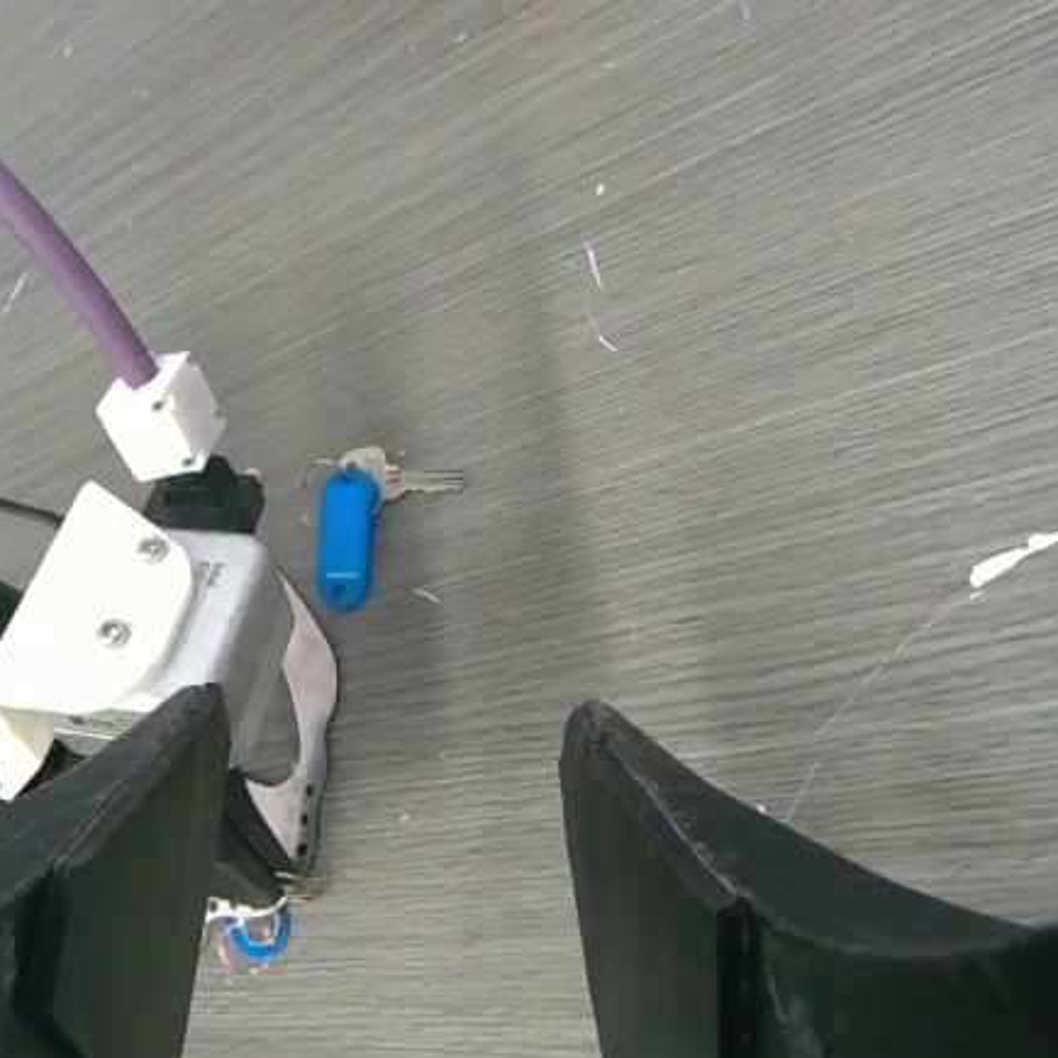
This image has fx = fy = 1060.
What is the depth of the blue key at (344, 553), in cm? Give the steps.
Real size ≈ 4.9 cm
Opposite edges: (339, 610), (353, 467)
Size in pixels = √((353 - 339)² + (610 - 467)²) = 144 px
Distance from the camera = focal length × real size / size in pixels = 1060 × 4.9 / 144 = 36.1 cm
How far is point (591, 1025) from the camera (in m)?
0.288
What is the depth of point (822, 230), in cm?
28.4
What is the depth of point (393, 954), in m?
0.327
